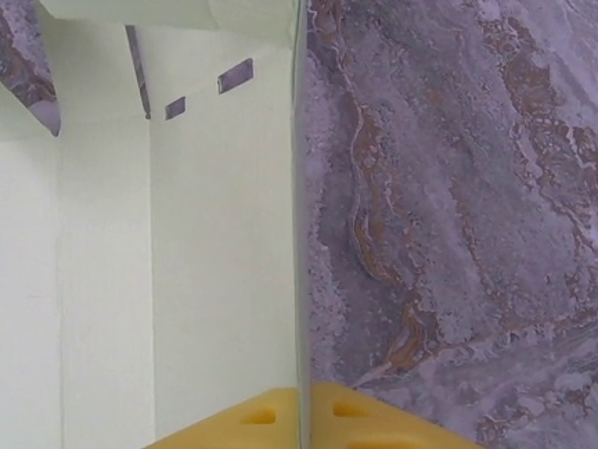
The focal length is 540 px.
Range to the paper box @ (101, 291) in cm?
Answer:
19.1 cm
Range to the spot at (334, 367) in cm?
Answer:
24.0 cm
Range to the spot at (415, 203) in cm?
Answer:
26.1 cm
Range to the spot at (321, 203) in cm?
Answer:
25.7 cm
Range to the spot at (110, 244) in cm?
Answer:
19.1 cm
